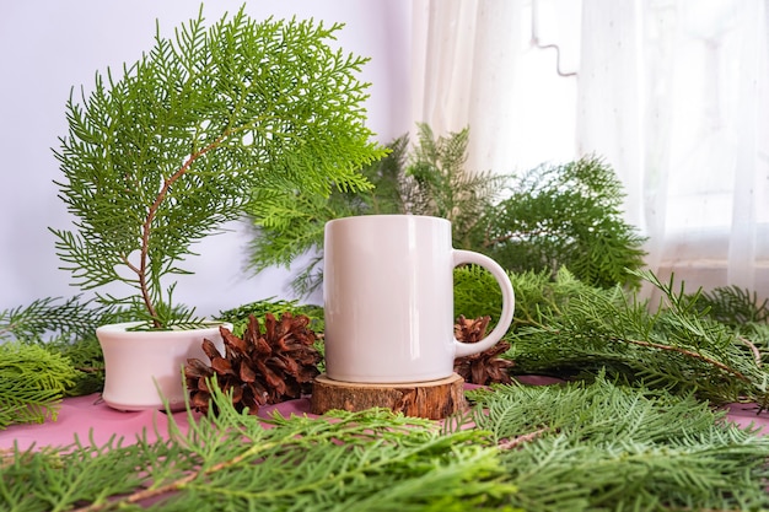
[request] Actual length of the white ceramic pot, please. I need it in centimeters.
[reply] Along its longest axis, the white ceramic pot measures 8 cm.
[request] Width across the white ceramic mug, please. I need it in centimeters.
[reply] In reality, the white ceramic mug is 11 cm wide.
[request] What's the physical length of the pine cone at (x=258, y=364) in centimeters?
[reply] The object referred to as the pine cone at (x=258, y=364) is roughly 8 cm long.
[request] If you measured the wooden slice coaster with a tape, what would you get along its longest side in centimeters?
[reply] The true length of the wooden slice coaster, not its pixel size, is 9 cm.
